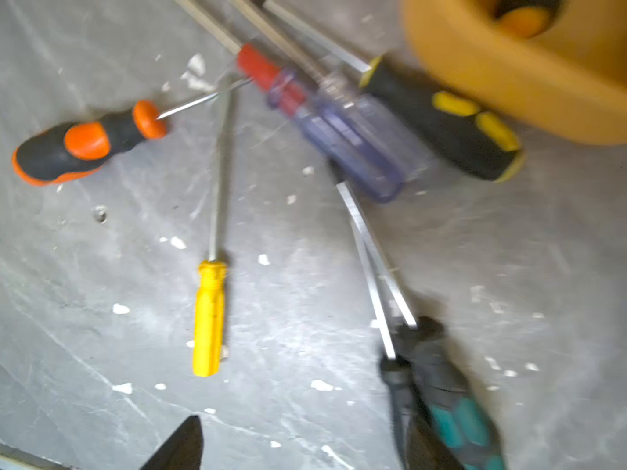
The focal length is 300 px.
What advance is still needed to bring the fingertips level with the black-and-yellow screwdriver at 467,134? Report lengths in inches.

3.5

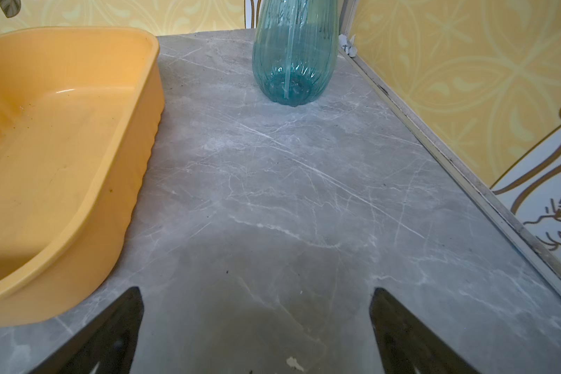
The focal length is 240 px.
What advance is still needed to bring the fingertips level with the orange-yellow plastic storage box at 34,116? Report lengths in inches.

6.8

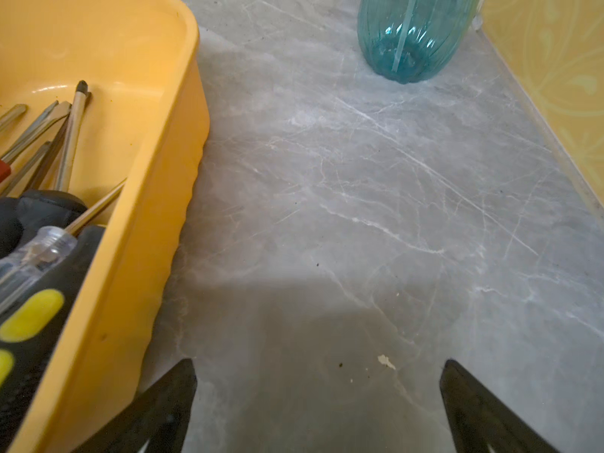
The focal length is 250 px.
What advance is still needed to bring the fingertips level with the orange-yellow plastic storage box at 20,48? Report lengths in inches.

5.6

